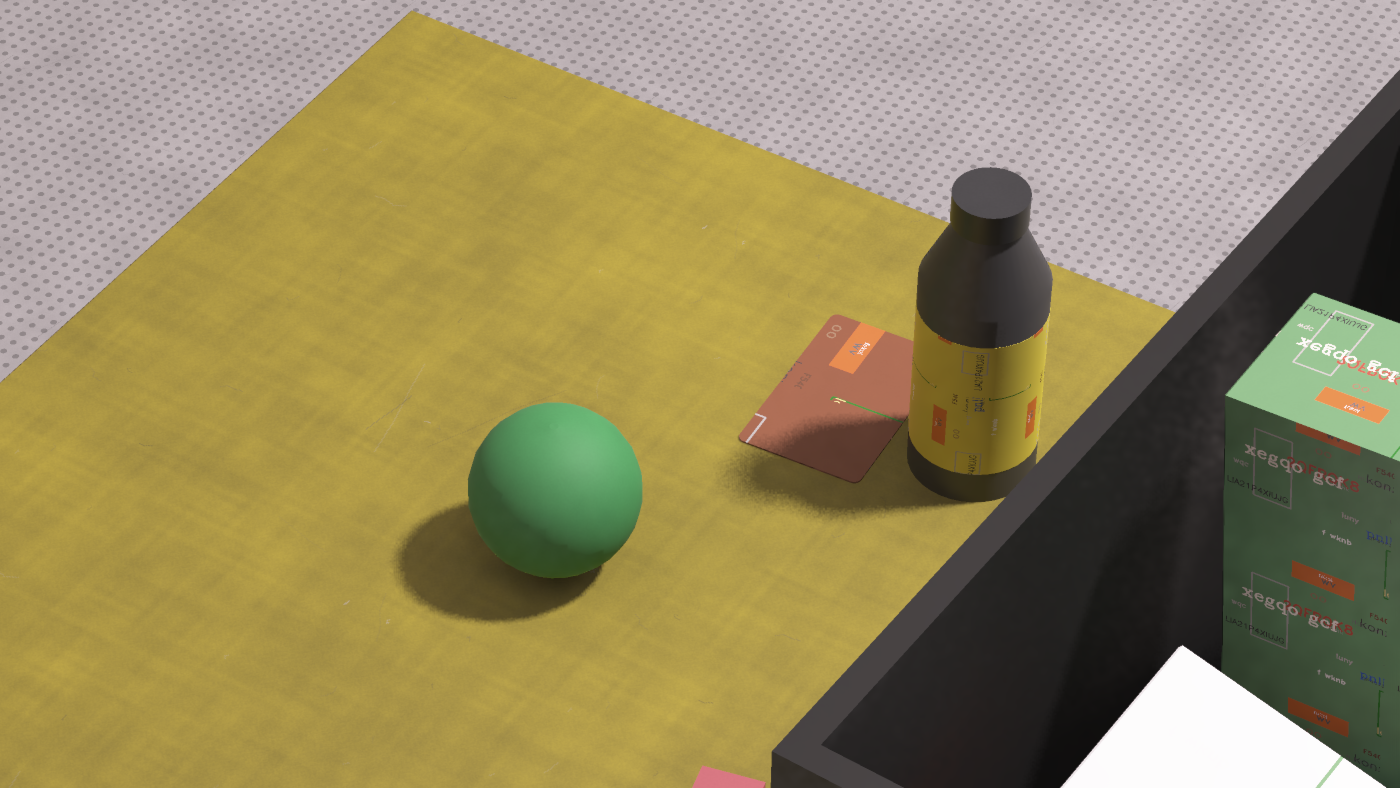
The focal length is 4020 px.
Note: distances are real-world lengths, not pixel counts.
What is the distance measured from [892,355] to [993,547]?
15.59 inches

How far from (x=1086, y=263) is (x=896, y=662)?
1697 mm

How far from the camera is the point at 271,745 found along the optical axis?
147.7cm

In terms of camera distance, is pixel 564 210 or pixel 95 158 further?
pixel 95 158

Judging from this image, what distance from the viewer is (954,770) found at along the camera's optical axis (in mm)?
1293

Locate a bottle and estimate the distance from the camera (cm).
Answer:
(980, 343), 151.8 cm

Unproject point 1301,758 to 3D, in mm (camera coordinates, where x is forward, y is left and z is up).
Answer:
(1244, -186, -113)

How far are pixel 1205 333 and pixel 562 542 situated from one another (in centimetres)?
28.9

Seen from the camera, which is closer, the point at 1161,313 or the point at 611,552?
the point at 611,552

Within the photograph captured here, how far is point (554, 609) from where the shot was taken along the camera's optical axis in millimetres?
1529

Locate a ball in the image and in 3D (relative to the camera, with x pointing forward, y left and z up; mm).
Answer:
(555, 490), at (1496, 54, -36)

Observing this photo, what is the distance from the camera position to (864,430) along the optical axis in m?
1.603

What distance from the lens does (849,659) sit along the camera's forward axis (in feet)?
4.959

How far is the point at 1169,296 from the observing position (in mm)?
2857

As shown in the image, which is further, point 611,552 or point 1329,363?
point 611,552

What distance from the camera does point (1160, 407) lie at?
1.319m

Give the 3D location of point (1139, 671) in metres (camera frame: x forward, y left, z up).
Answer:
(1.415, -0.155, -0.098)

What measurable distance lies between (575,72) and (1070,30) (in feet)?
1.255

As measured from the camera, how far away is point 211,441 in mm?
1595
